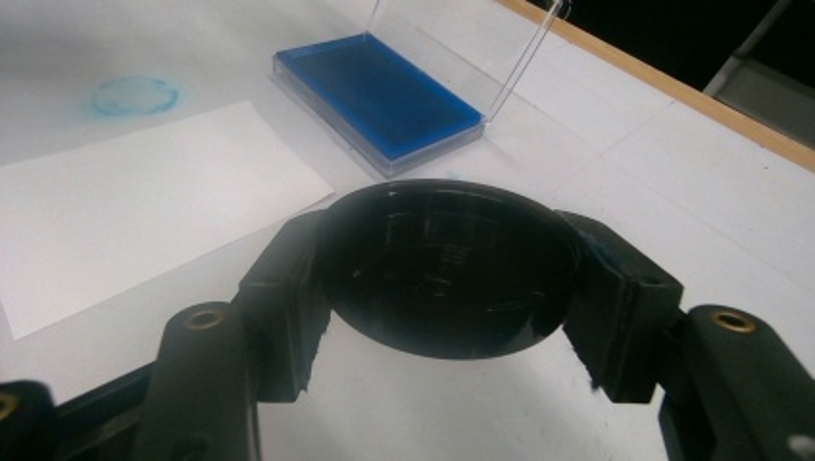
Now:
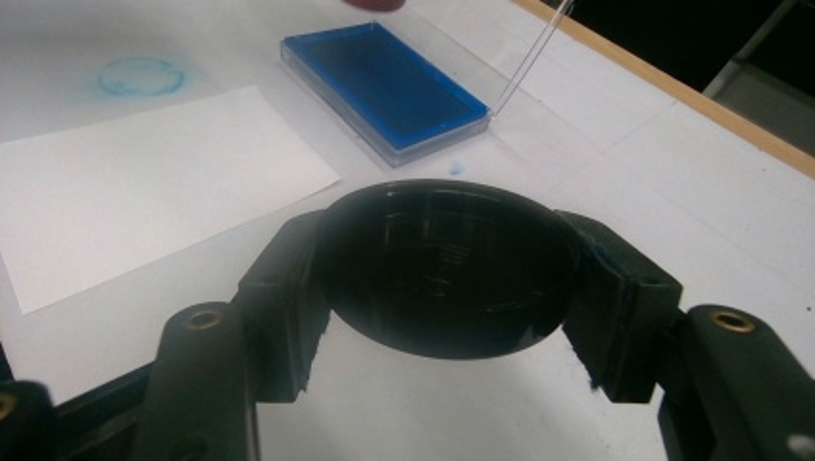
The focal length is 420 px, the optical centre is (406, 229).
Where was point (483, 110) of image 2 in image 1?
[477, 117]
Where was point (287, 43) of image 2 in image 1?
[279, 57]
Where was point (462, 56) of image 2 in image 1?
[456, 63]
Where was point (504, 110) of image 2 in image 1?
[499, 116]
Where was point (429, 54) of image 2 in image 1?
[423, 63]
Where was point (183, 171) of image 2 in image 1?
[176, 190]
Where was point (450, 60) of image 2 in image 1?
[444, 68]
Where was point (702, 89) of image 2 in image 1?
[702, 87]
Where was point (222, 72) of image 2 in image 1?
[214, 88]
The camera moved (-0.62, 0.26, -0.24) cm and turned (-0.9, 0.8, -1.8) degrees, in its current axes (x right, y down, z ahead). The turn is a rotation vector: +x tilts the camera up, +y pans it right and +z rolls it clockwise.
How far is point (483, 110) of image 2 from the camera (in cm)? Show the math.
In image 1: (477, 117)
Lens distortion: small
With the camera's turn undone = (477, 117) rotated by (0.9, -0.8, 1.8) degrees = (475, 112)
Disparity in x = 475 − 483 = -8 px, too small to triangulate
Estimated depth ≈ 28.7 cm
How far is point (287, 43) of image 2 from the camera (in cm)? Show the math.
In image 1: (279, 57)
Lens distortion: small
With the camera's turn undone = (279, 57) rotated by (0.9, -0.8, 1.8) degrees = (277, 44)
Disparity in x = 277 − 287 = -10 px
Pixels from centre = 277 − 406 = -129 px
Depth = (focal length × move right − pixels from centre × move ahead) ÷ disparity = (420 × (-0.62) − (-129) × (-0.24)) ÷ (-10) = (-260.4 − 30.96) ÷ (-10) = -291.36 ÷ (-10) = 29.1 cm
